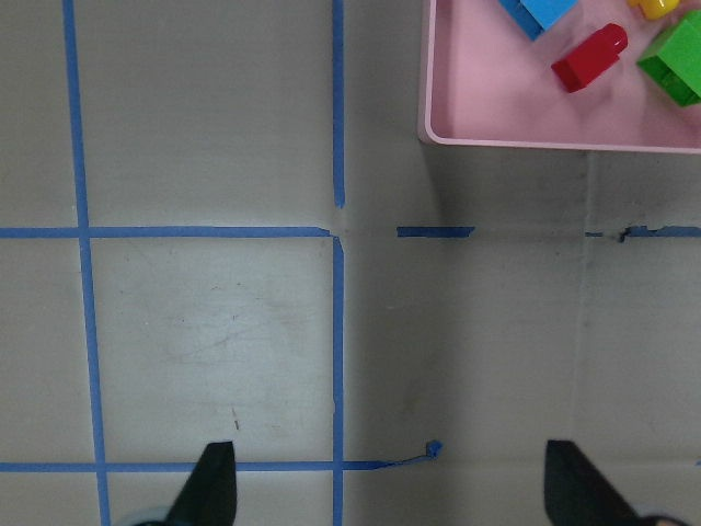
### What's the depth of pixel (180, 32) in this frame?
About 45 centimetres

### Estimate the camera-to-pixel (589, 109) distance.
About 47 centimetres

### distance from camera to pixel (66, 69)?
About 46 centimetres

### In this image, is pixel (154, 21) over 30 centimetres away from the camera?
Yes

